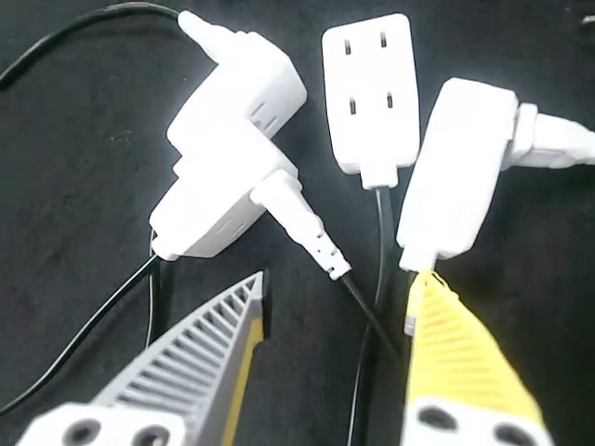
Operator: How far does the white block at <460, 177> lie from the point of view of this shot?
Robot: 11.7 cm
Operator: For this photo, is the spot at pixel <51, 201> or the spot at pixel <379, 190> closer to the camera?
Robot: The spot at pixel <379, 190>
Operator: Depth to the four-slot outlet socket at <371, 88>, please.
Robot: 14.0 cm
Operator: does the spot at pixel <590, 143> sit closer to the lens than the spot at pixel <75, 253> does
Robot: Yes
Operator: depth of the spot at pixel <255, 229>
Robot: 16.1 cm
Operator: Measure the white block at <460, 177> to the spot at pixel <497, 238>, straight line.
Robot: 3.4 cm
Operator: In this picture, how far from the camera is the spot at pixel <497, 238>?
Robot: 13.7 cm
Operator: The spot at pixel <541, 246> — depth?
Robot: 13.3 cm
